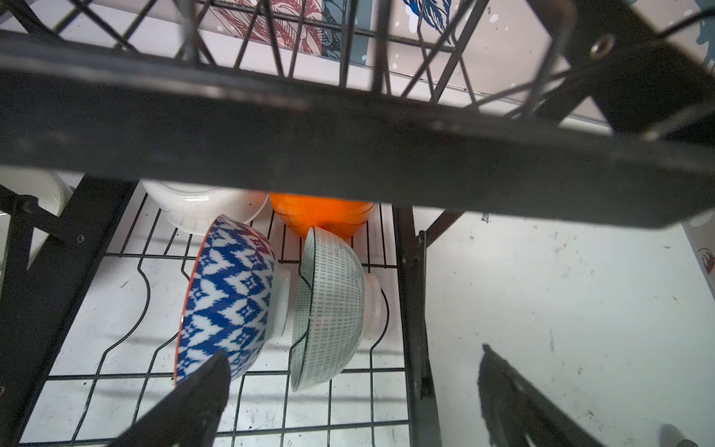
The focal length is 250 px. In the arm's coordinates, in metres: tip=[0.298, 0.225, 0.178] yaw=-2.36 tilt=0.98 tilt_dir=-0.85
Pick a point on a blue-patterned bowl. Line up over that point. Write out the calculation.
Blue-patterned bowl: pixel (234, 314)
Spot straight below the gripper: (342, 365)
Offset right in the image ~ -0.064 m
Offset up in the image ~ 0.025 m
Image right, in the arm's axes = (cos(yaw), sin(yaw)) = (cos(-2.36), sin(-2.36)) = (-0.710, -0.704)
Image up, in the arm's axes = (-sin(yaw), cos(yaw)) = (0.704, -0.710)
Move = offset right * image right + offset up * image up = -0.064 * (-0.710, -0.704) + 0.025 * (0.704, -0.710) = (0.063, 0.027) m
Goal = tip + move = (0.298, 0.225) + (0.063, 0.027) = (0.361, 0.252) m
Distance to move = sqrt(0.063**2 + 0.027**2) = 0.069 m
Lined up before the move (within 0.02 m)? 0.069 >= 0.02, so no
